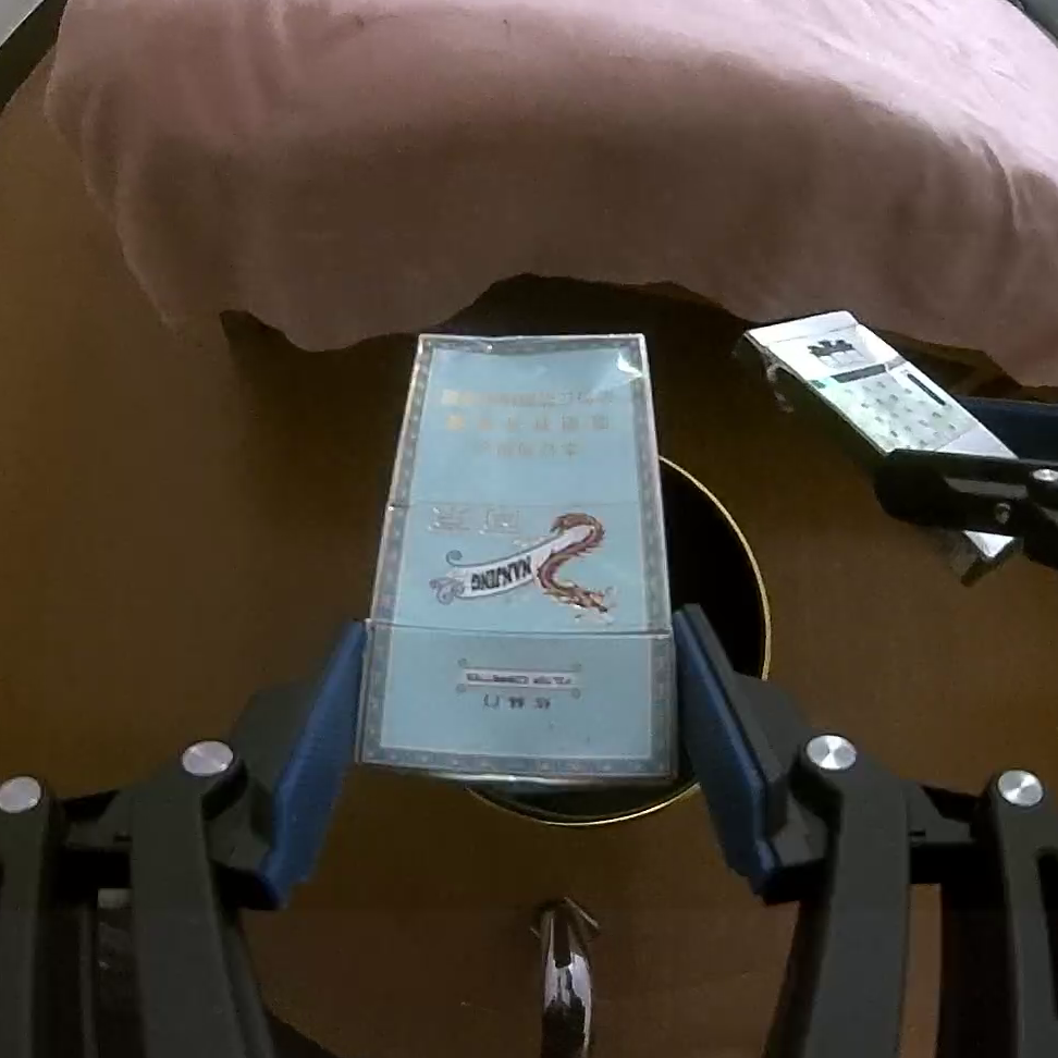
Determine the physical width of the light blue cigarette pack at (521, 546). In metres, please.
Around 0.05 m
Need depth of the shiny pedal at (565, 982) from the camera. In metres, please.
Around 0.42 m
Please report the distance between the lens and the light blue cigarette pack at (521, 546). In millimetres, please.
Around 126 mm
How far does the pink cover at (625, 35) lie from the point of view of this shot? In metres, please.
Around 0.33 m
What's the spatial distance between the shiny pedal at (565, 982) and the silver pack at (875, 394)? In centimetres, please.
Around 50 cm
